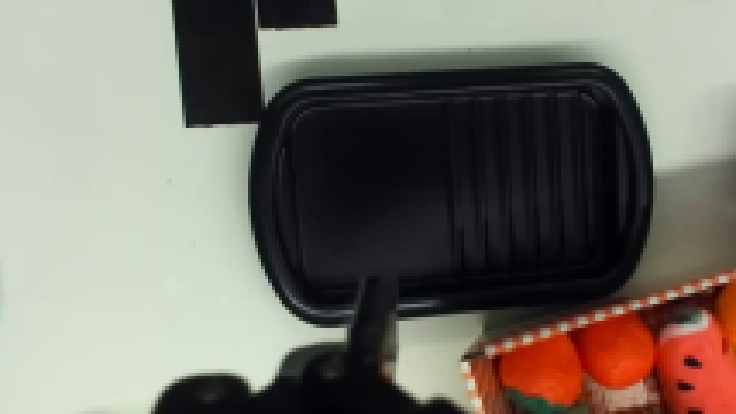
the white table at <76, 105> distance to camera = 451 millimeters
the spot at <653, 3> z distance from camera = 450 millimeters
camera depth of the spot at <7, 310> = 464 millimeters
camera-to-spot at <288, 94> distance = 432 millimeters
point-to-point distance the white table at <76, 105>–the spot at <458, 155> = 241 millimeters
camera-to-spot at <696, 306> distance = 436 millimeters
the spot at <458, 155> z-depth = 459 millimeters
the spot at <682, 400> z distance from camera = 433 millimeters
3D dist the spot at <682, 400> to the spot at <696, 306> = 62 millimeters
